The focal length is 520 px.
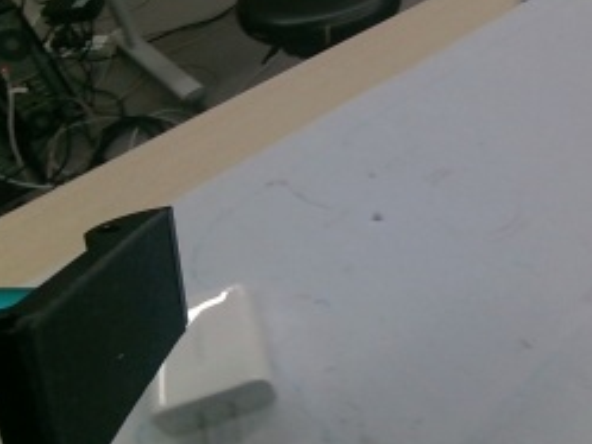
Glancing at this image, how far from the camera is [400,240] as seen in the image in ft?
0.868

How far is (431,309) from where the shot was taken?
235 mm

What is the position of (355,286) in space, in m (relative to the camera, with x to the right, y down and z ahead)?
(0.030, 0.032, 0.253)

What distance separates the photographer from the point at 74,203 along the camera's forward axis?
0.357 metres

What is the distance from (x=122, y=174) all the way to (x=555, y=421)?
0.296 metres

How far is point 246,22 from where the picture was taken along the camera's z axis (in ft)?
3.085

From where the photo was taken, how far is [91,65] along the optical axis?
5.689 feet

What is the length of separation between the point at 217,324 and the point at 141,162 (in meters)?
0.180

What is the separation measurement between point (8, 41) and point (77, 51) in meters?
0.396

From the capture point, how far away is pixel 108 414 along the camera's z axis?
7.6cm

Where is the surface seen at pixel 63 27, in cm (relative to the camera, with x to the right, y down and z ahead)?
(-76.0, -64.8, 184.6)

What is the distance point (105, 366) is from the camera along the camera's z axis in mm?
76

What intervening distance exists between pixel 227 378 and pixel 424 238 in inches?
4.73

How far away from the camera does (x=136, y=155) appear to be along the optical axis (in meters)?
0.375

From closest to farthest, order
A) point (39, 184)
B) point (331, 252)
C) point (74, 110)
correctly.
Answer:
point (331, 252)
point (39, 184)
point (74, 110)

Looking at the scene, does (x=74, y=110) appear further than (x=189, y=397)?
Yes

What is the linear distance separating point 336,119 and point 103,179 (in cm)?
16.0

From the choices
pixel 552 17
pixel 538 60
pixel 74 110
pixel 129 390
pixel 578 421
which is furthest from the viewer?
pixel 74 110

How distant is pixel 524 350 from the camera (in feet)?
0.700

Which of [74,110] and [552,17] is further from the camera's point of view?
[74,110]

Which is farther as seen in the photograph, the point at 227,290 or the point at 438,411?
the point at 227,290

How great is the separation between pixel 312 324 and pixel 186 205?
112 millimetres

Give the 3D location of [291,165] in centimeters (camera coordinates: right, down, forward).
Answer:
(-0.2, -3.5, 31.7)
